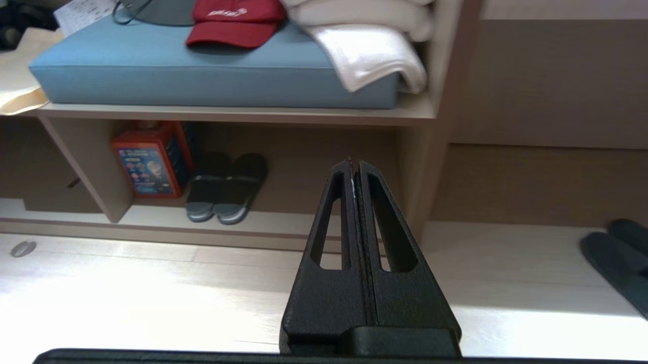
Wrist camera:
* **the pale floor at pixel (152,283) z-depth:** 84.2cm
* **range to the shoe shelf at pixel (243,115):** 63.4cm
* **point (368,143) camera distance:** 114.4cm
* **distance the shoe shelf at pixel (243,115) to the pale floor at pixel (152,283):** 52.8cm
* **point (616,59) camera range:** 99.5cm
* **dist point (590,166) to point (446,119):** 87.4cm
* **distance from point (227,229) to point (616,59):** 125.8cm
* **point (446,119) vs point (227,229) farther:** point (227,229)
